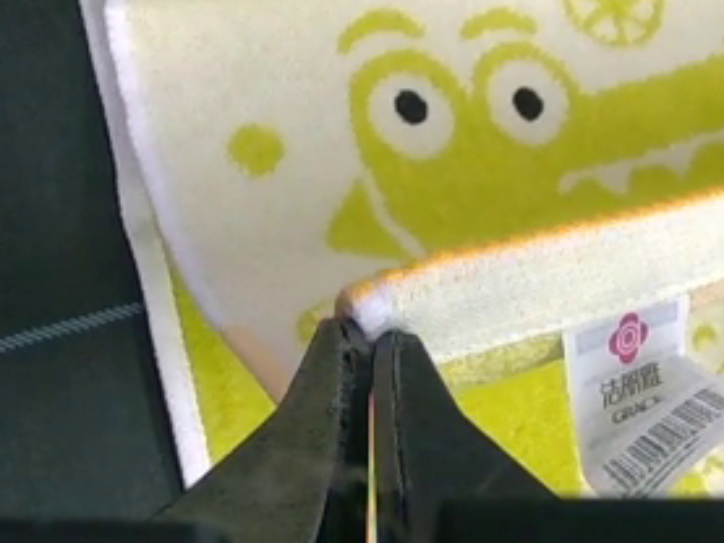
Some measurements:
<question>Range to the surface at (84, 275)? Answer in centimetres. Leave out the unit.</question>
<answer>23.5</answer>
<question>Let me know the depth of the surface at (64, 450). Answer in centimetres. Leave out the unit.</question>
<answer>23.3</answer>
<question>What is the depth value of the surface at (71, 484)? Answer in centimetres. Leave out the unit.</question>
<answer>23.4</answer>
<question>distance from camera to the surface at (24, 447)? Answer in centimetres. Leave out the unit.</question>
<answer>23.0</answer>
<question>Give the depth of the surface at (631, 356) relative to the camera. Answer in centimetres. Leave out the unit.</question>
<answer>17.1</answer>
<question>camera to the surface at (416, 53) distance pls
Answer in centimetres. Leave out the unit.</question>
<answer>25.7</answer>
